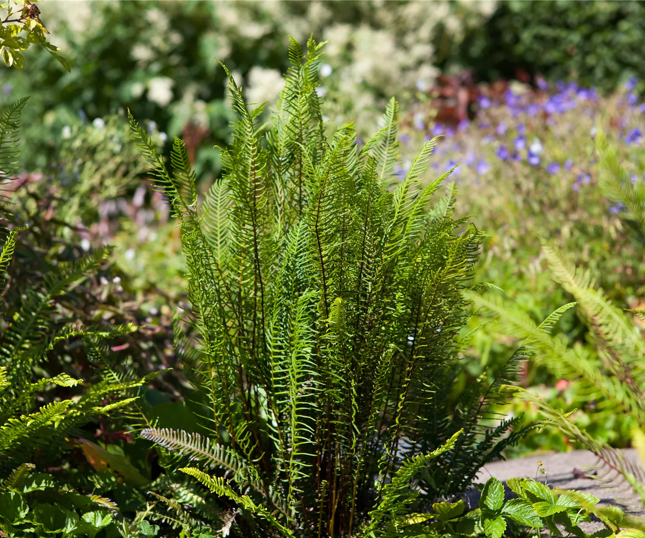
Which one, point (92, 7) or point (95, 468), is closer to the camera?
point (95, 468)

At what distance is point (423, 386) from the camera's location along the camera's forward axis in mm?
1470

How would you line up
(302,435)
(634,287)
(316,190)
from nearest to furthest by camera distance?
(316,190) < (302,435) < (634,287)

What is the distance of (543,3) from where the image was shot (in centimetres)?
747

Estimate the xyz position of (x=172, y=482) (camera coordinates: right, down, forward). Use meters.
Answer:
(-0.34, 0.49, 1.47)

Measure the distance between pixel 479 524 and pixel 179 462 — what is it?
2.21 ft

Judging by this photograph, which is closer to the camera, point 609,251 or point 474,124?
point 609,251

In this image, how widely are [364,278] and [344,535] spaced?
546 millimetres

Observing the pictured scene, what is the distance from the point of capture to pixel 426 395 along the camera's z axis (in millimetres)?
1513

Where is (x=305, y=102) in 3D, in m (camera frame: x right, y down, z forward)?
(-0.03, -0.33, 1.30)

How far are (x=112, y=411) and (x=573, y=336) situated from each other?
2120mm

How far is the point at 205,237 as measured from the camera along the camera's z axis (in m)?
1.45

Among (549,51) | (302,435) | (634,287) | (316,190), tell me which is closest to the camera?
(316,190)

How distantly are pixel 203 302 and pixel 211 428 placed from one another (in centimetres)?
42

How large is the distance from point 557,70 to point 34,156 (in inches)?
233

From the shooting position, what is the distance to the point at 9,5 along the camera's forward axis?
51.2 inches

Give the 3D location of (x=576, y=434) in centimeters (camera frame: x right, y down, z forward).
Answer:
(45, 29, 114)

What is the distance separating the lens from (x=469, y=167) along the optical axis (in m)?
4.35

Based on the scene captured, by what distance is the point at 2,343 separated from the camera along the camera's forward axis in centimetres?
165

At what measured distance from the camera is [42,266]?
2016 millimetres

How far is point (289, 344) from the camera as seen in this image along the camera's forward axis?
1.27 meters

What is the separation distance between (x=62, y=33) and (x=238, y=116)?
5842 mm

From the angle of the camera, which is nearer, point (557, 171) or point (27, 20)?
point (27, 20)
